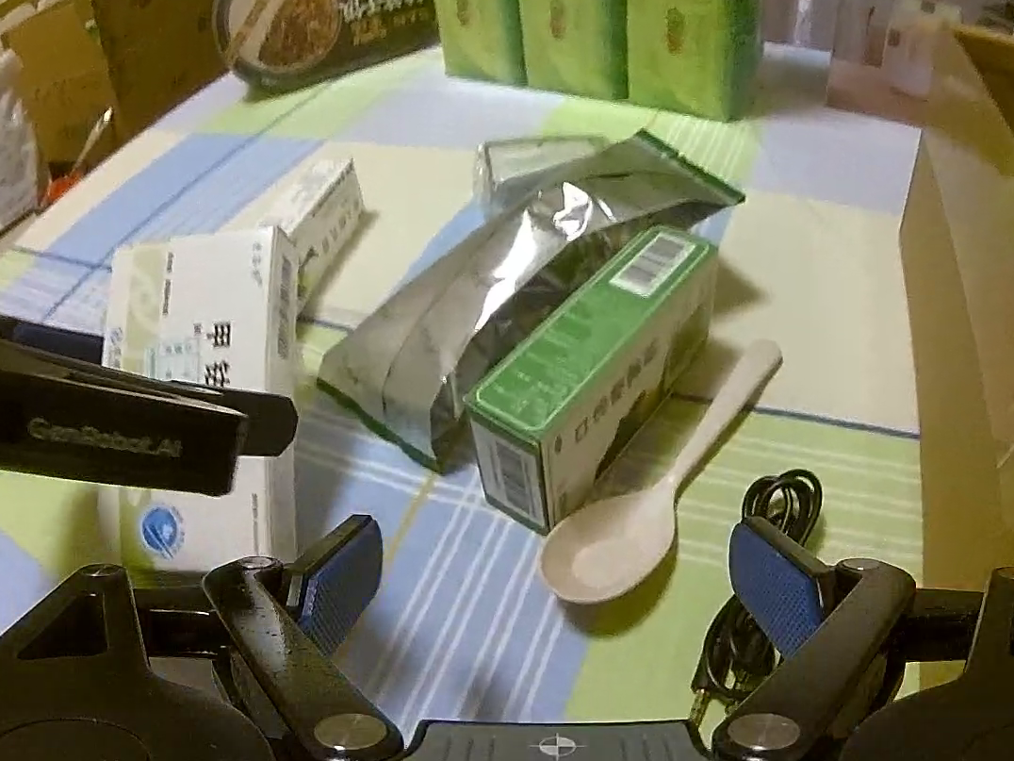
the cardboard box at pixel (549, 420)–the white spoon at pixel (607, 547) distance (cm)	5.3
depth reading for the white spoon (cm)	22.8
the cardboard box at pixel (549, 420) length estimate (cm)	12.3
